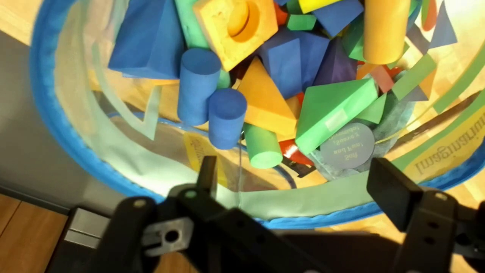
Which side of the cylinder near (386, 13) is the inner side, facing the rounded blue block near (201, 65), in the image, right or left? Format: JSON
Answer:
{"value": "left"}
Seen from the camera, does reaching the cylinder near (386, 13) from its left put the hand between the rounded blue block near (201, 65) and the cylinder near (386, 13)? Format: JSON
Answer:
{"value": "yes"}
